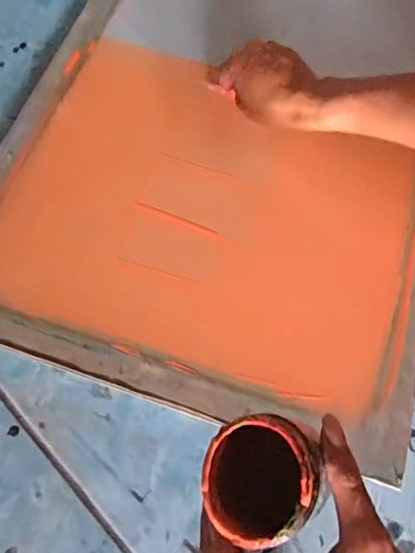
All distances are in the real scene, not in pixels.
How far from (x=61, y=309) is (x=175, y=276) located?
0.393 ft

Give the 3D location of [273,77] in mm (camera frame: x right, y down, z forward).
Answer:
(64, -194, 454)

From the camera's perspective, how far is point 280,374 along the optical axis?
526 mm

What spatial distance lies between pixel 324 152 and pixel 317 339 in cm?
21.6

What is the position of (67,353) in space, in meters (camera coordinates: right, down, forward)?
(-0.135, 0.067, 0.543)

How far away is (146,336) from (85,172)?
7.73 inches

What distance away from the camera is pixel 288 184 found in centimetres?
57.8

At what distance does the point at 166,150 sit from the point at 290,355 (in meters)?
0.268

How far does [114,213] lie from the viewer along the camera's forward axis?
569mm

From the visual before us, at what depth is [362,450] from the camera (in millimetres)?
502

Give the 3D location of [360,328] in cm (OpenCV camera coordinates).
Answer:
(16.3, 4.9, 53.9)

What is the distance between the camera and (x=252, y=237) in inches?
22.23

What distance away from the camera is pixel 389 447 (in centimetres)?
50.3

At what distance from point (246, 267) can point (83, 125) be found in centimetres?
25.6

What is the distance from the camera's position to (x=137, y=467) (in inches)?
21.53

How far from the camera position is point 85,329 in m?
0.549

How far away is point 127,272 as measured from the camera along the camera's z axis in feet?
1.836
